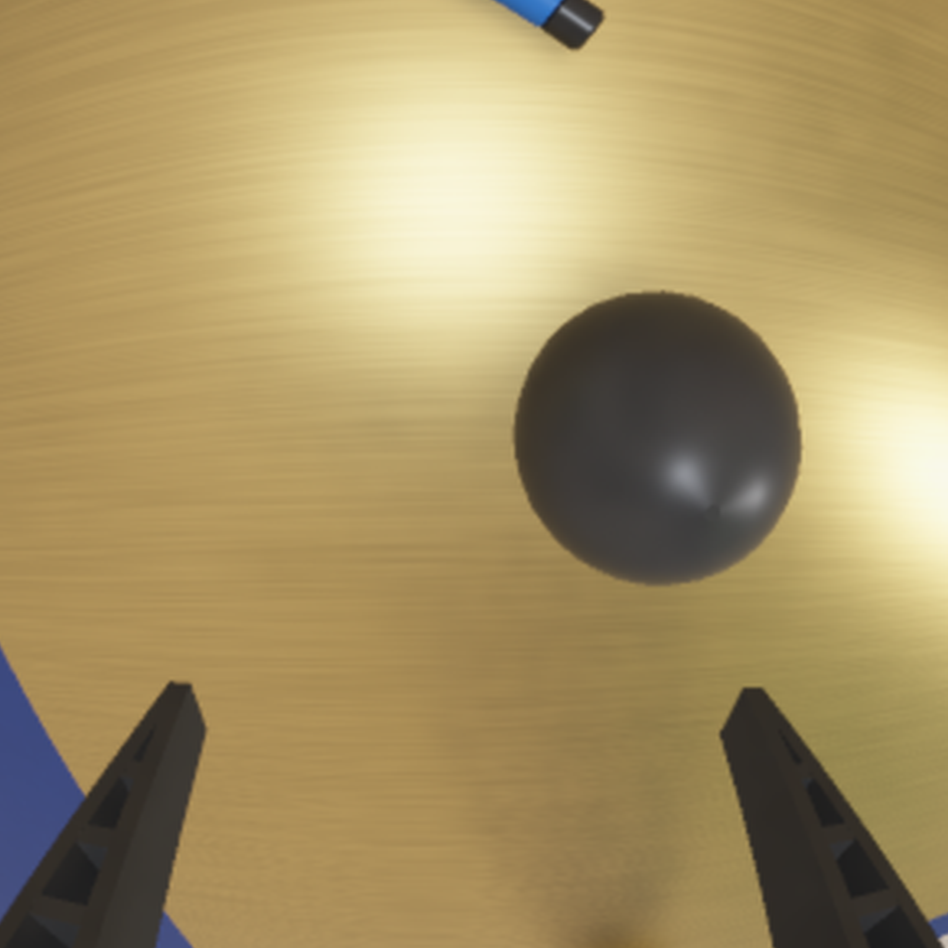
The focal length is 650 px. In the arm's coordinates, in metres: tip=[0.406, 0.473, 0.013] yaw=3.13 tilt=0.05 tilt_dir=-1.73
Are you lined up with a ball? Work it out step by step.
Ball: pixel (656, 438)
Where the gripper would land: (455, 496)
Error right in the image: about 0.030 m
Error up in the image: about 0.047 m
Image right, in the arm's axes = (cos(yaw), sin(yaw)) = (cos(3.13), sin(3.13)) = (-1.000, 0.012)
Image up, in the arm's axes = (-sin(yaw), cos(yaw)) = (-0.012, -1.000)
Move = error right * image right + error up * image up = 0.030 * (-1.000, 0.012) + 0.047 * (-0.012, -1.000) = (-0.031, -0.047) m
New position = tip + move = (0.406, 0.473) + (-0.031, -0.047) = (0.375, 0.426) m
Length of the move = sqrt((-0.031)^2 + (-0.047)^2) = 0.056 m
Lined up (within 0.02 m)? 0.056 >= 0.02, so no
